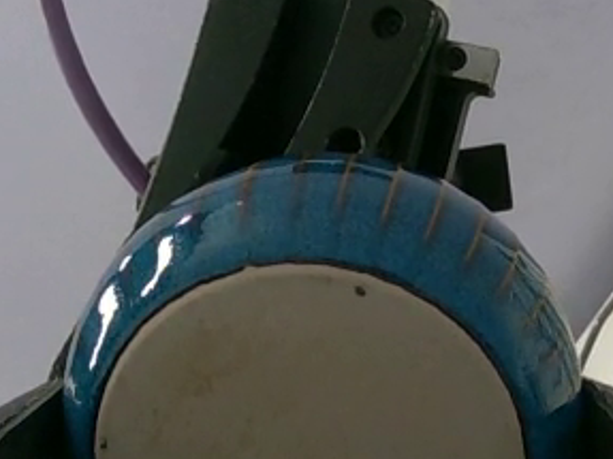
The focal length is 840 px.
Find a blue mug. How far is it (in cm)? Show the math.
Location: (325, 368)
Edge pixels: (65, 382), (572, 438)
Size in pixels = sqrt((572 - 65)**2 + (438 - 382)**2) = 510 px
True size ~ 7.5 cm
Depth = focal length * true size / size in pixels = 840 * 7.5 / 510 = 12.4 cm
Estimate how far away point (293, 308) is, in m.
0.113
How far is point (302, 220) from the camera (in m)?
0.115
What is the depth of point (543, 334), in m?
0.121
